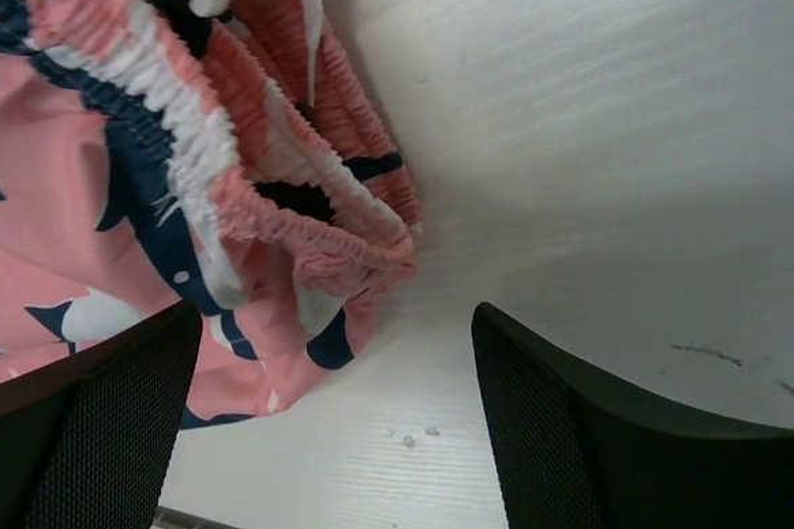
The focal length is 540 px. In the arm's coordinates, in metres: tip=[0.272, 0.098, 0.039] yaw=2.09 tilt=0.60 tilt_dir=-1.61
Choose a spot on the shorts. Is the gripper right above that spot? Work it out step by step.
Shorts: at (193, 149)
Going straight down, the gripper lands at: (339, 307)
Offset right in the picture ≈ -0.021 m
Offset up in the picture ≈ 0.051 m
Picture right, in the arm's axes = (cos(yaw), sin(yaw)) = (cos(2.09), sin(2.09)) = (-0.496, 0.868)
Picture up, in the arm's axes = (-sin(yaw), cos(yaw)) = (-0.868, -0.496)
Move = offset right · picture right + offset up · picture up = -0.021 · (-0.496, 0.868) + 0.051 · (-0.868, -0.496) = (-0.034, -0.044) m
Target = tip + move = (0.272, 0.098) + (-0.034, -0.044) = (0.238, 0.054) m
Length of the move = √((-0.034)² + (-0.044)²) = 0.056 m
Lined up (within 0.02 m)? 0.056 ≥ 0.02, so no
